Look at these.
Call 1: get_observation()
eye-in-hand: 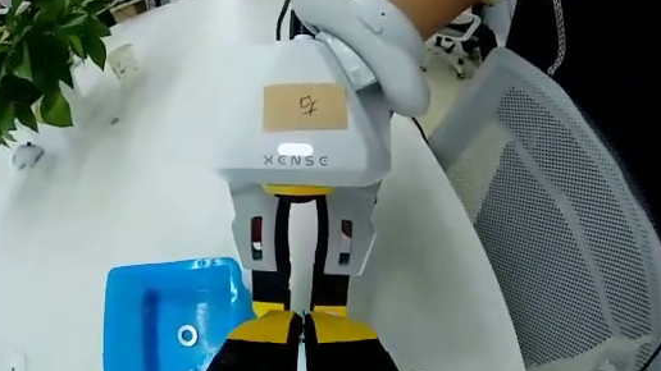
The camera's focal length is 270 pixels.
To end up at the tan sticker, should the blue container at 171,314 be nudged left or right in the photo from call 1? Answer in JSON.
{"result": "right"}
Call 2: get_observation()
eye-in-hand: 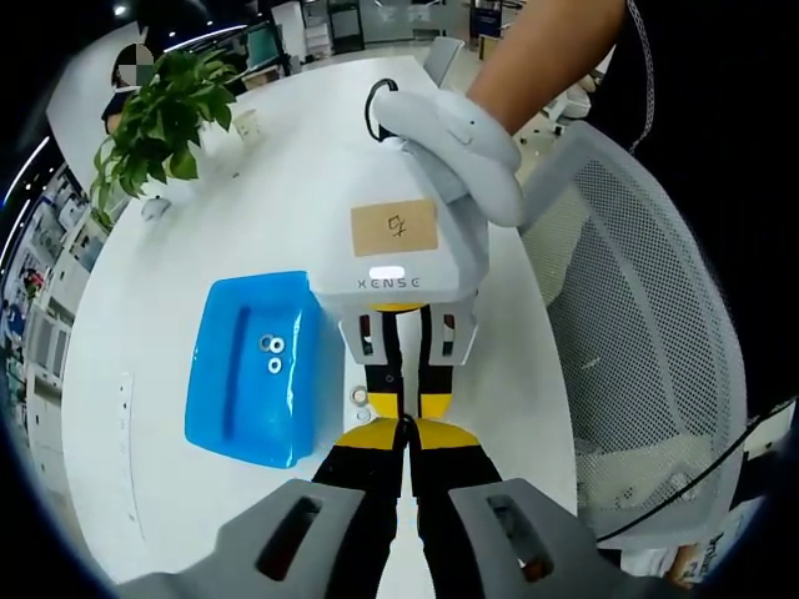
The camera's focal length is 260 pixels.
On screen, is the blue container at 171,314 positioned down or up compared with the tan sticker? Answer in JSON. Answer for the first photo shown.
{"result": "down"}
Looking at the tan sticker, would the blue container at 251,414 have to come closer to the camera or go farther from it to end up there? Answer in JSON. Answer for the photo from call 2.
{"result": "closer"}
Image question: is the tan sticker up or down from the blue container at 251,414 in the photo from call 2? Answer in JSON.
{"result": "up"}
